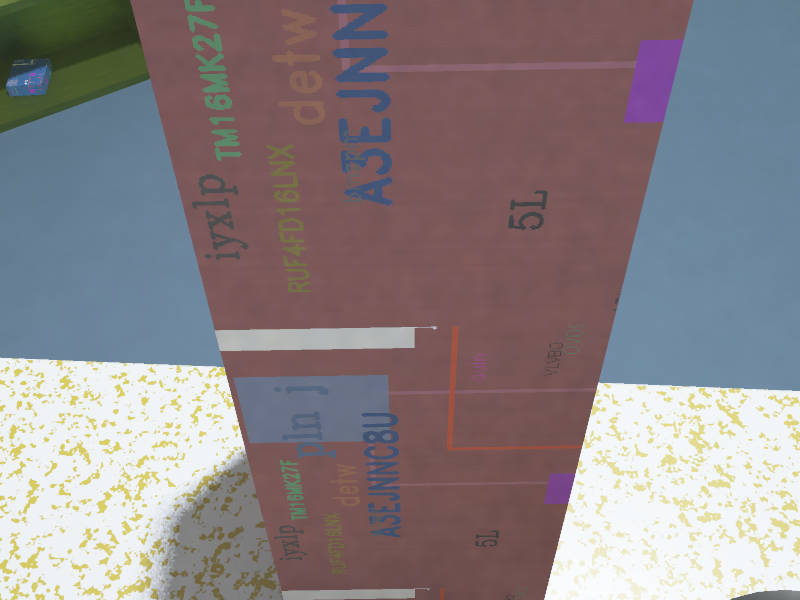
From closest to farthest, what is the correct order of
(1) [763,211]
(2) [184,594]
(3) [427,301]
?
(3) [427,301] < (2) [184,594] < (1) [763,211]

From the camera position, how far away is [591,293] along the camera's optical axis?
0.16 meters

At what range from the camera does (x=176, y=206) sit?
5.659 feet

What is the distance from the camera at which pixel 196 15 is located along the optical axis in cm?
12.0

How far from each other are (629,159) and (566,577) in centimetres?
16.7

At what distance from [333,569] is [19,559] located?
0.10 meters

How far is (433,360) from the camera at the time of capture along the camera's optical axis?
0.575 feet

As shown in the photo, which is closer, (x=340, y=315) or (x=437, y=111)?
(x=437, y=111)

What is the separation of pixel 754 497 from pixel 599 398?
0.06 metres

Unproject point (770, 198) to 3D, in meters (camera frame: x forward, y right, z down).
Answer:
(1.719, 0.659, -0.180)

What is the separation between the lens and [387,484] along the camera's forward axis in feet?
0.69

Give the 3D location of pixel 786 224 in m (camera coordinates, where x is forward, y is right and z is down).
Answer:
(1.677, 0.670, -0.131)

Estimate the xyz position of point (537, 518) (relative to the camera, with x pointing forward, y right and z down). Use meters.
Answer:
(0.222, 0.032, 0.050)

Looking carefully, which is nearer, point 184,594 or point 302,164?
point 302,164

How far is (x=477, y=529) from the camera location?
22.6 cm

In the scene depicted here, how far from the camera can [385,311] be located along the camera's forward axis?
0.540 ft

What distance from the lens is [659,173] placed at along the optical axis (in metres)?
1.76

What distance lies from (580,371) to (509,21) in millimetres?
77

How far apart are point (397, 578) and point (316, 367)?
0.09m

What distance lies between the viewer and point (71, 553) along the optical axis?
0.28 m

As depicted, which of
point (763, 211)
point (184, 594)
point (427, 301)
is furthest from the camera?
point (763, 211)

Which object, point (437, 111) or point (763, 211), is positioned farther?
point (763, 211)

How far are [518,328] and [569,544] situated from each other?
0.434ft
